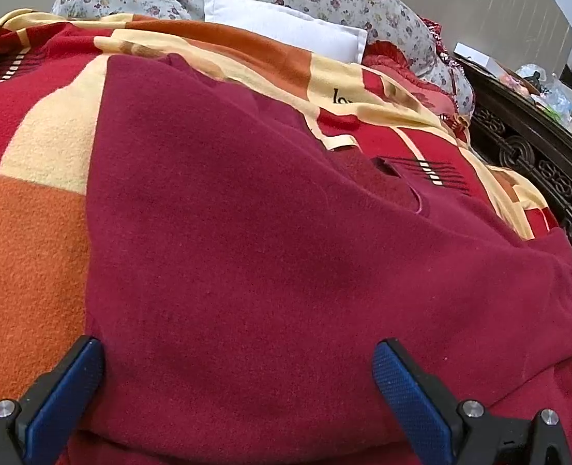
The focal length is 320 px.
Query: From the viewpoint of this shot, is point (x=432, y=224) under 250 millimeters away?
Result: Yes
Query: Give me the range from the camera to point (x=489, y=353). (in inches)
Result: 5.5 inches
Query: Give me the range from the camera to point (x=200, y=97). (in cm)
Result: 12.5 centimeters
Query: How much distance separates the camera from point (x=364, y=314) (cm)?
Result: 13.2 centimeters
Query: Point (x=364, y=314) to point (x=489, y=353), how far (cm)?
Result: 8.6 centimeters
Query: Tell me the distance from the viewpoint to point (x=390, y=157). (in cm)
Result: 35.1 centimeters
